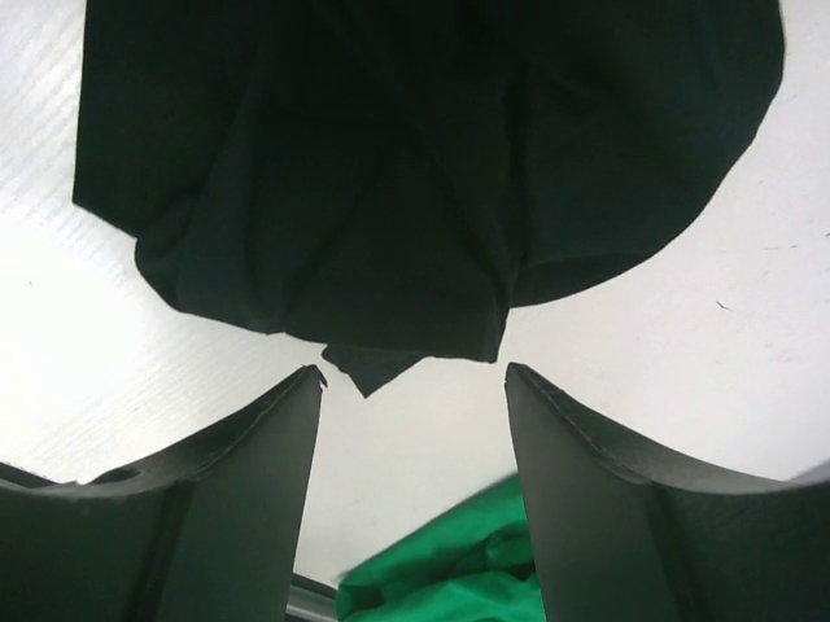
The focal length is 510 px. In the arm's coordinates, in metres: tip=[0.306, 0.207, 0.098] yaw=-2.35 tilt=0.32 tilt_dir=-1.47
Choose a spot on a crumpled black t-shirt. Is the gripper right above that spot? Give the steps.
Crumpled black t-shirt: pixel (415, 170)
Going straight down, the gripper lands at: (394, 317)
Gap right in the image ~ 0.010 m
Gap up in the image ~ 0.047 m
Image right, in the arm's axes = (cos(yaw), sin(yaw)) = (cos(-2.35), sin(-2.35)) = (-0.703, -0.711)
Image up, in the arm's axes = (-sin(yaw), cos(yaw)) = (0.711, -0.703)
Move = gap right * image right + gap up * image up = 0.010 * (-0.703, -0.711) + 0.047 * (0.711, -0.703) = (0.026, -0.040) m
New position = tip + move = (0.306, 0.207) + (0.026, -0.040) = (0.332, 0.167) m
Distance to move = sqrt(0.026**2 + (-0.040)**2) = 0.048 m
Lined up (within 0.02 m)? 0.048 >= 0.02, so no
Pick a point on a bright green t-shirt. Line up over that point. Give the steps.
Bright green t-shirt: pixel (441, 582)
Going straight down, the gripper lands at: (394, 317)
Gap right in the image ~ 0.033 m
Gap up in the image ~ -0.281 m
Image right, in the arm's axes = (cos(yaw), sin(yaw)) = (cos(-2.35), sin(-2.35)) = (-0.703, -0.711)
Image up, in the arm's axes = (-sin(yaw), cos(yaw)) = (0.711, -0.703)
Move = gap right * image right + gap up * image up = 0.033 * (-0.703, -0.711) + (-0.281) * (0.711, -0.703) = (-0.223, 0.174) m
New position = tip + move = (0.306, 0.207) + (-0.223, 0.174) = (0.083, 0.381) m
Distance to move = sqrt((-0.223)**2 + 0.174**2) = 0.283 m
Lined up already (within 0.02 m)? 0.283 >= 0.02, so no
